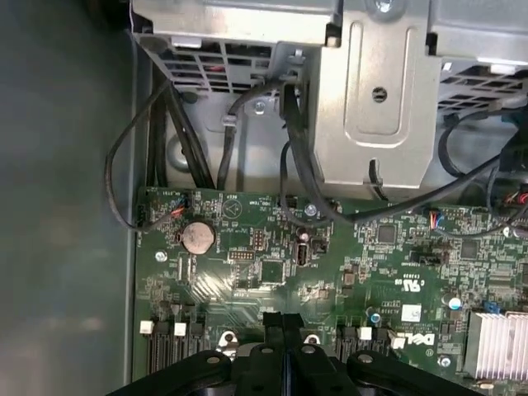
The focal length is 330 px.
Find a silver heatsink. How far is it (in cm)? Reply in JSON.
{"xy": [497, 337], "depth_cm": 21.6}
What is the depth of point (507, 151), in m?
0.17
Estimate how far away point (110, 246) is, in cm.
17.5
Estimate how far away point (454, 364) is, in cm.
22.6
